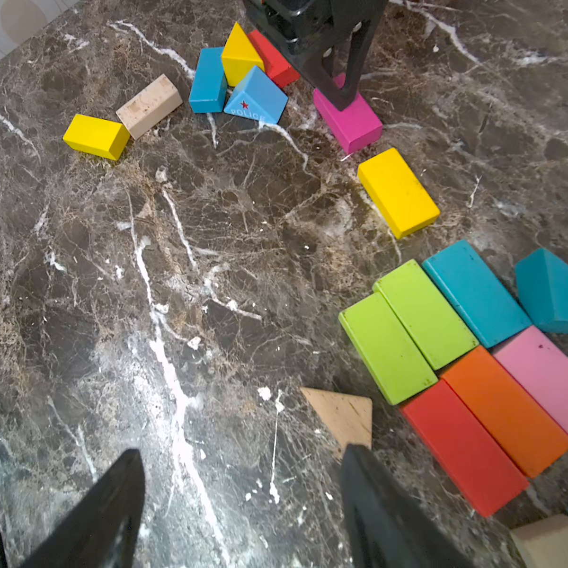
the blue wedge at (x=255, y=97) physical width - 2 inches
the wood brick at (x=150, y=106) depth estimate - 12 inches
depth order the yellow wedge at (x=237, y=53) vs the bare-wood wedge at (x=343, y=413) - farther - The yellow wedge
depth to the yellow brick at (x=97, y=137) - 12 inches
